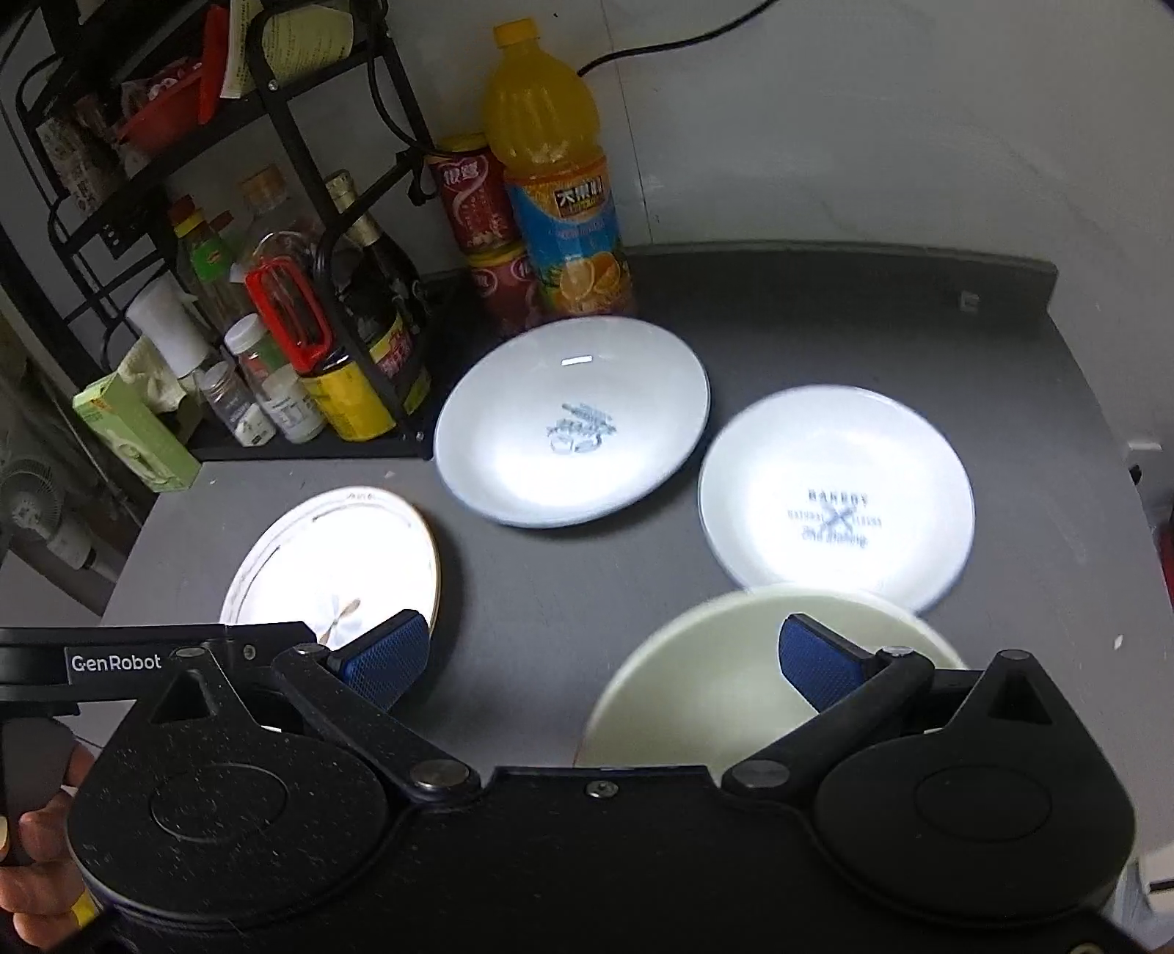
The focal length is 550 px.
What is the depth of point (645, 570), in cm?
32.5
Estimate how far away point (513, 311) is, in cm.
46.1
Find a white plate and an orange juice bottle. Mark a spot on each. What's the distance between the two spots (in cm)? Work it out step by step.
White plate: at (569, 422), depth ~ 40.6 cm
Orange juice bottle: at (540, 111), depth ~ 30.1 cm
Difference across the image ~ 20.3 cm
Depth difference = 40.6 - 30.1 = 10.5 cm
Straight-line distance = sqrt(difference across the image**2 + depth difference**2) = sqrt(20.3**2 + 10.5**2) = 22.9 cm
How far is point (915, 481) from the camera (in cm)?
30.3
